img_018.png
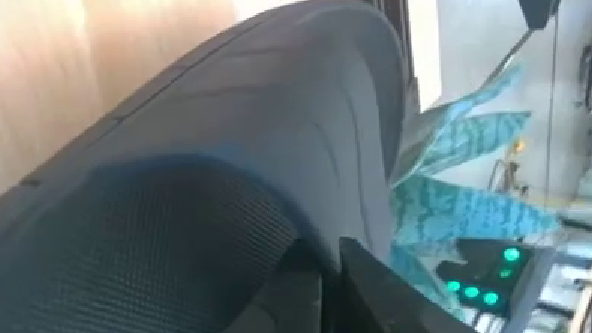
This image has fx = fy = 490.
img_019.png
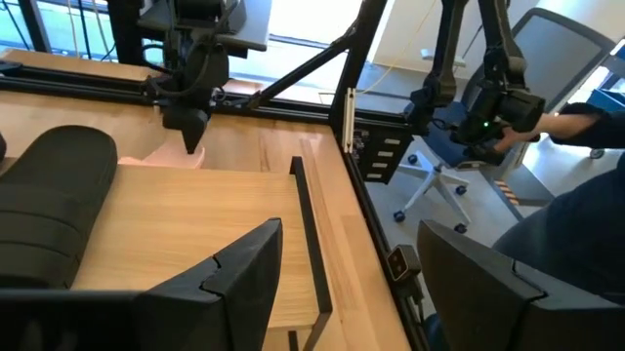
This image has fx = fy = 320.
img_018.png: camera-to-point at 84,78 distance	29.4 centimeters
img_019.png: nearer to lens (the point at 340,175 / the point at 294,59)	the point at 340,175
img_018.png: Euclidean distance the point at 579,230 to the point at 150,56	456.5 centimeters
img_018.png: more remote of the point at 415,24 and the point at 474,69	the point at 474,69
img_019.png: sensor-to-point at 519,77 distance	57.0 centimeters
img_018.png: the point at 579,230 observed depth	412.9 centimeters
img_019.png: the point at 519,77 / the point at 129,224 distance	65.5 centimeters
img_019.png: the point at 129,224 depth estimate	31.4 centimeters
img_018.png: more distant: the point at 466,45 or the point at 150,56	the point at 466,45
